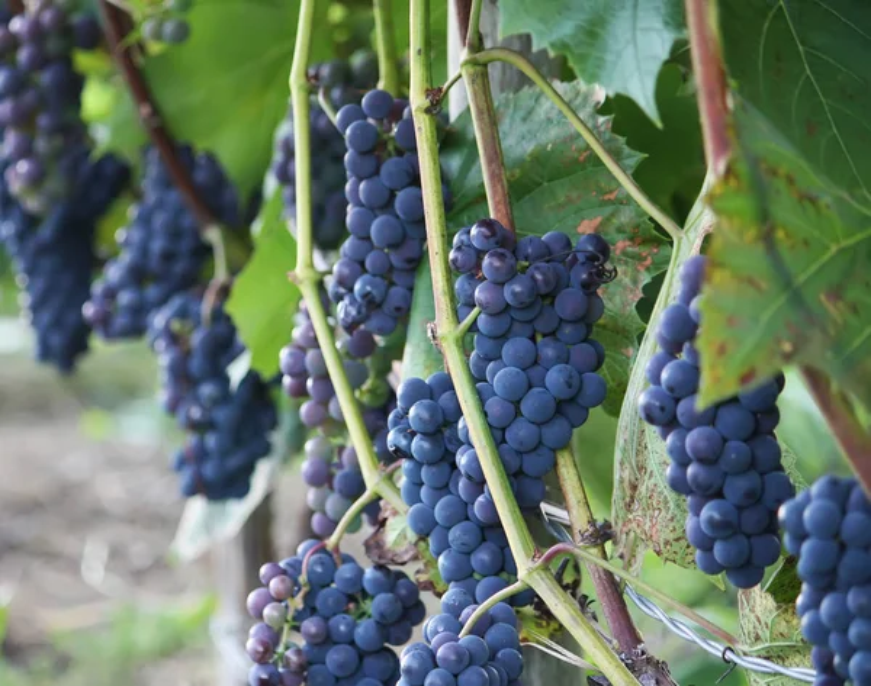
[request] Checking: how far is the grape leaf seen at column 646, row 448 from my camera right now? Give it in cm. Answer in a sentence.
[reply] Looking through the camera, the grape leaf seen at column 646, row 448 is about 70.7 centimetres away.
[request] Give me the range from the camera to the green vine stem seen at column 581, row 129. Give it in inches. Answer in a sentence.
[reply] Seen from the camera, the green vine stem seen at column 581, row 129 lies at a depth of 29.8 inches.
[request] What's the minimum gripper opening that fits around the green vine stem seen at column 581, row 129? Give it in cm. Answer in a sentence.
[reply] For the green vine stem seen at column 581, row 129, the width is 0.5 centimetres.
